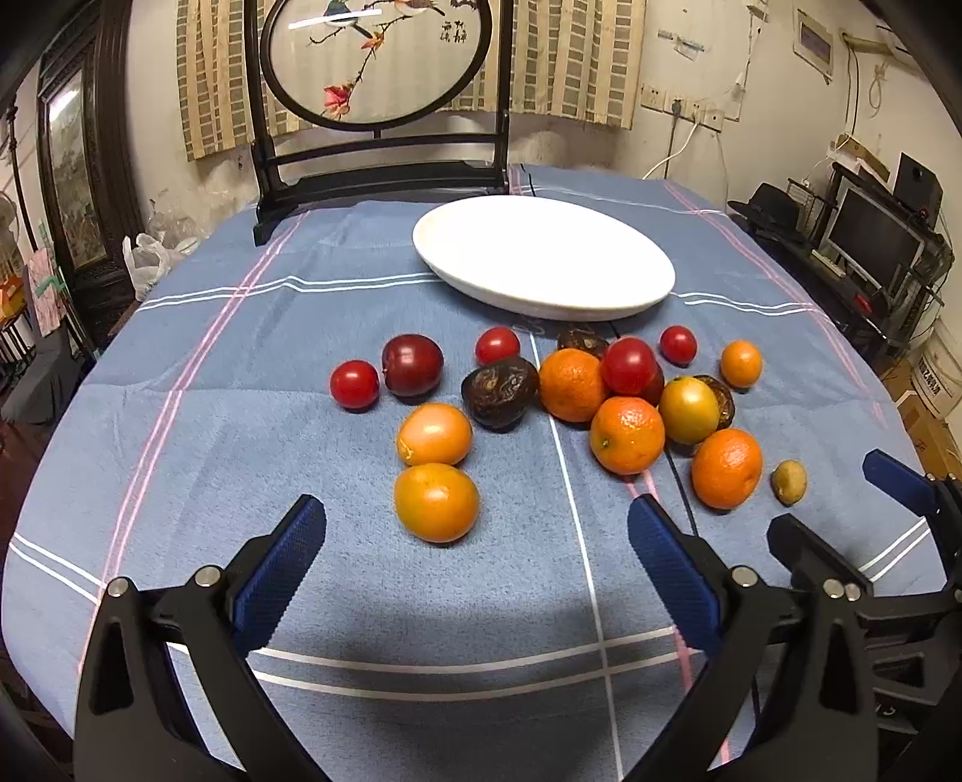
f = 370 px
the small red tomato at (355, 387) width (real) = 3.1 centimeters
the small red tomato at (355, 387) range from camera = 21.3 centimeters
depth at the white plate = 35.8 centimeters
